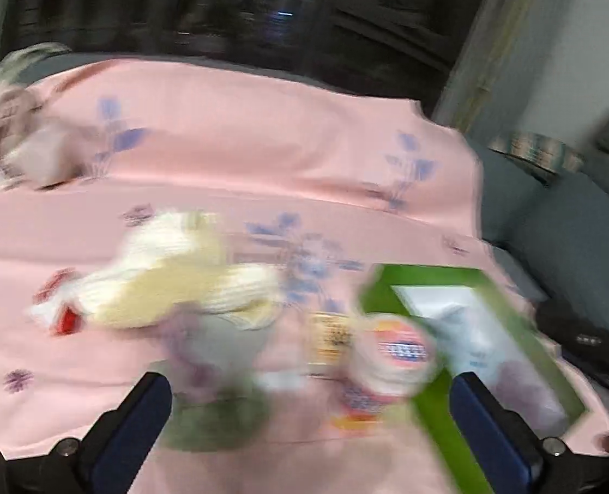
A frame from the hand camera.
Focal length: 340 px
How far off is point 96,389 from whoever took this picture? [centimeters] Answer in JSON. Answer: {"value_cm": 22}
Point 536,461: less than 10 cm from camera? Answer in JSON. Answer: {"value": true}
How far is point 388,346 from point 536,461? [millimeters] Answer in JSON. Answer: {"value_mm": 163}
